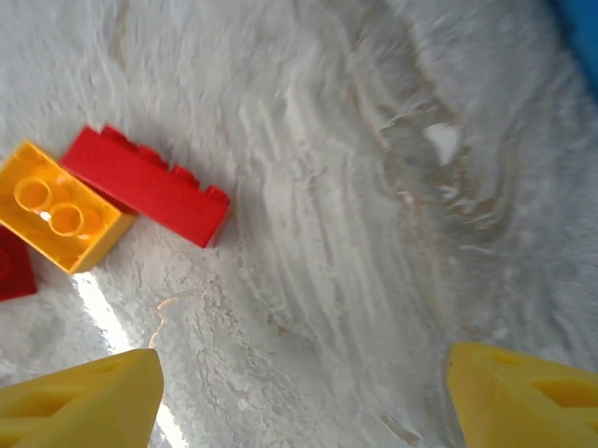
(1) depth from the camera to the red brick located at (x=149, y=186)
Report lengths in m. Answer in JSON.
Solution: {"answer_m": 0.140}
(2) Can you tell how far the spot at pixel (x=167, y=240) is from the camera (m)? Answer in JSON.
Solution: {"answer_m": 0.170}
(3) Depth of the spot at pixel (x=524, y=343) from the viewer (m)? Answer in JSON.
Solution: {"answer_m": 0.189}
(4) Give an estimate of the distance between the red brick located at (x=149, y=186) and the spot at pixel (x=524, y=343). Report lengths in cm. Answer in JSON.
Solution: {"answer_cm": 19.8}
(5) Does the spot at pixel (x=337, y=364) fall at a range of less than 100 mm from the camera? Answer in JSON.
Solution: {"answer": false}
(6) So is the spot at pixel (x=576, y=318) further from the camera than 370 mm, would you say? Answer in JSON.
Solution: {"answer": false}
